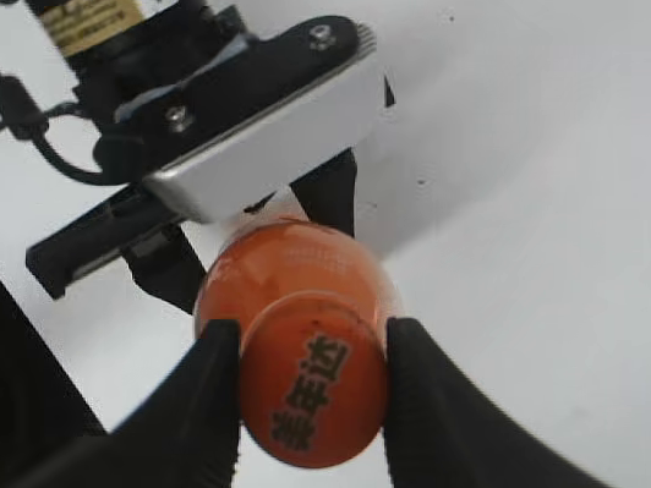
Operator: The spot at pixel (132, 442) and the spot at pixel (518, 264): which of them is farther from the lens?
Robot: The spot at pixel (518, 264)
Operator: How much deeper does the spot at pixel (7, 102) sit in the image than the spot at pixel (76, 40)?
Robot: 2.2 inches
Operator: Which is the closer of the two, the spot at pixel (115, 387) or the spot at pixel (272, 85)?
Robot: The spot at pixel (272, 85)
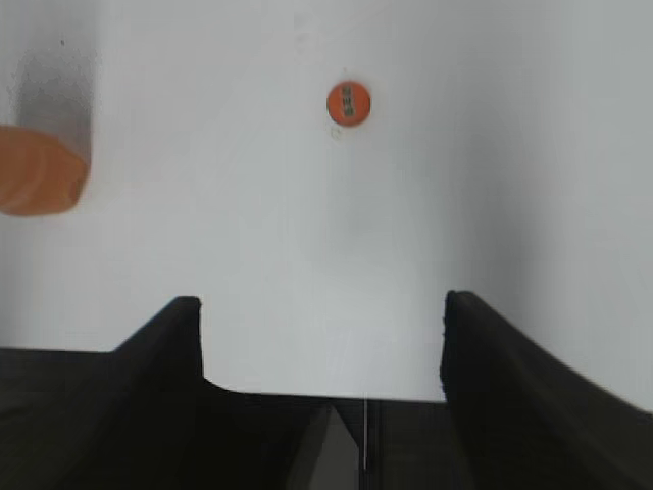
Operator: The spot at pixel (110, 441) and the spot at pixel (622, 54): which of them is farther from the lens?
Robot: The spot at pixel (622, 54)
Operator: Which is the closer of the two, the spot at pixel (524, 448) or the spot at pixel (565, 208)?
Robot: The spot at pixel (524, 448)
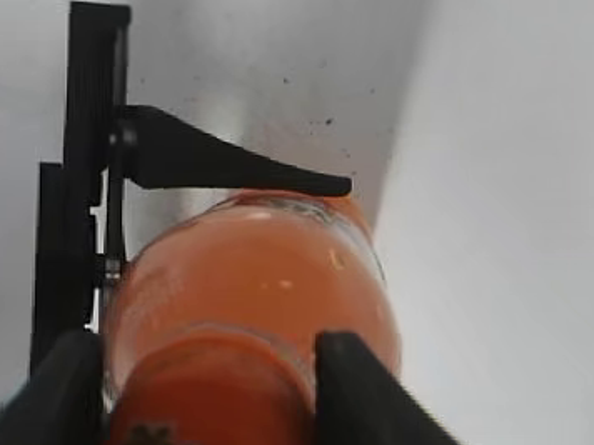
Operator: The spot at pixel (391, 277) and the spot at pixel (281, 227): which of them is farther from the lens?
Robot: The spot at pixel (391, 277)
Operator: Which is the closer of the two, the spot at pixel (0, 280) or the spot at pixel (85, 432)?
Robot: The spot at pixel (85, 432)
